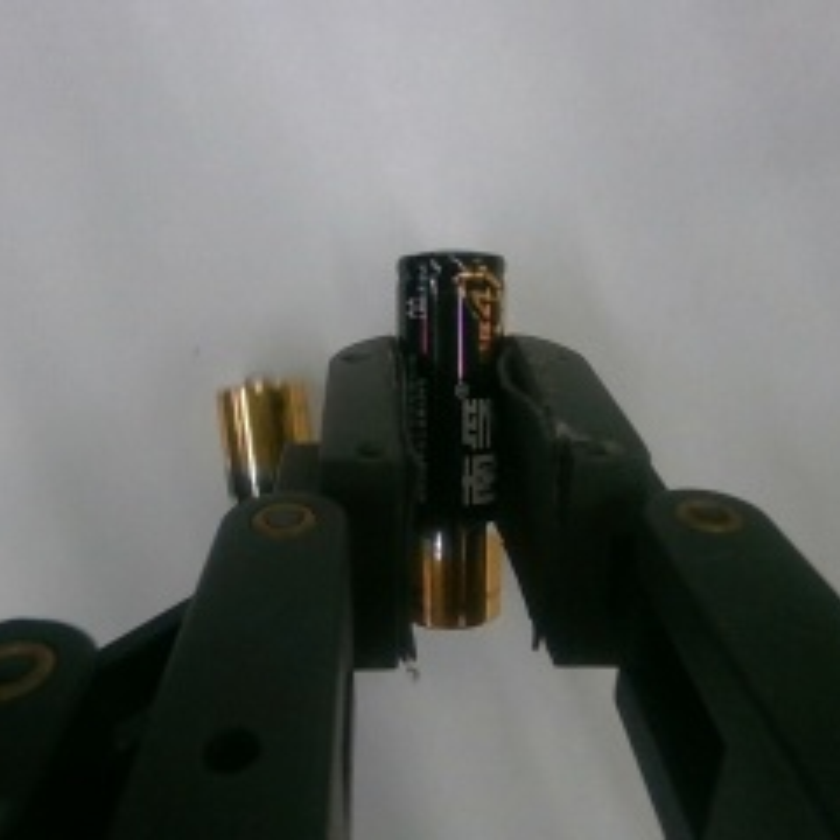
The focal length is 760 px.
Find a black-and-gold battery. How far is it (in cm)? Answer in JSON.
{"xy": [449, 288], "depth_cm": 9.1}
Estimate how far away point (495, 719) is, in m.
0.130
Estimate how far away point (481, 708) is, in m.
0.130
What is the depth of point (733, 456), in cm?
12.4
